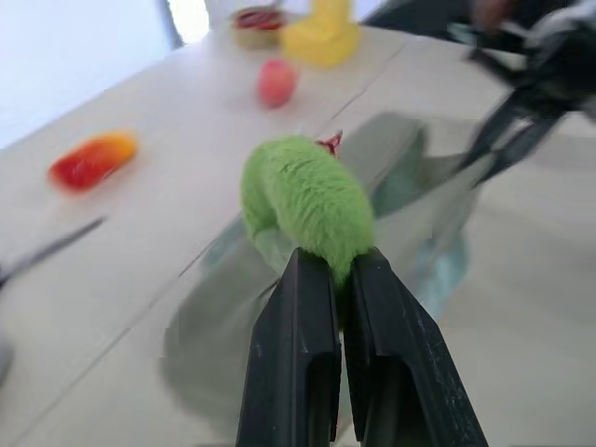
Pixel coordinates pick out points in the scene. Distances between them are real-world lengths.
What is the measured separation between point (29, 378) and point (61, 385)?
1.23 inches

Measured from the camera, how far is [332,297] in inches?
2.75

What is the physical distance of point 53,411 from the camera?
0.931 ft

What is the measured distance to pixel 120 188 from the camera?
1.471 feet

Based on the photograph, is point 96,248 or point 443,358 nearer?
point 443,358

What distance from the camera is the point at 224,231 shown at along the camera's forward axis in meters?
0.390

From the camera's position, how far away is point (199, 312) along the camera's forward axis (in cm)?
32.7

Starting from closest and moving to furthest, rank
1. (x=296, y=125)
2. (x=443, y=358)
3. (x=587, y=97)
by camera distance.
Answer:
(x=443, y=358) < (x=587, y=97) < (x=296, y=125)

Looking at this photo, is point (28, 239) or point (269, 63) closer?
point (28, 239)

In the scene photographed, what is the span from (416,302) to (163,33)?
102.6 cm

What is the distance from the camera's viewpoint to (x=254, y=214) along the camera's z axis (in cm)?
11.6

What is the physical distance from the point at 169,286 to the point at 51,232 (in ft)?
0.557

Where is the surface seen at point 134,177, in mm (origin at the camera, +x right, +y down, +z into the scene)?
(-205, -60, 461)

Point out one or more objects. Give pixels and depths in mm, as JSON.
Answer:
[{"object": "keychain", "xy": [304, 204], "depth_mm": 82}]

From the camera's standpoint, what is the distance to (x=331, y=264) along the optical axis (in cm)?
7.9

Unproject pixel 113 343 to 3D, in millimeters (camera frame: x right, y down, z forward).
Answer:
(-160, 103, 317)

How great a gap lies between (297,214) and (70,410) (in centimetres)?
30.5

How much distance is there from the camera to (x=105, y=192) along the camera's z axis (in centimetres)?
44.6
